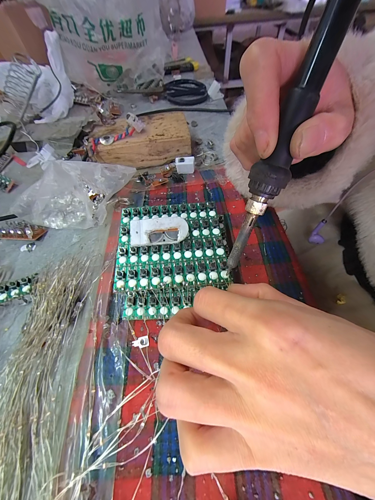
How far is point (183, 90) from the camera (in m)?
0.417
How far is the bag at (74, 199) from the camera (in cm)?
22.0
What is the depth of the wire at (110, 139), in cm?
25.8
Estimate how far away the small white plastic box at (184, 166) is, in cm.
26.6
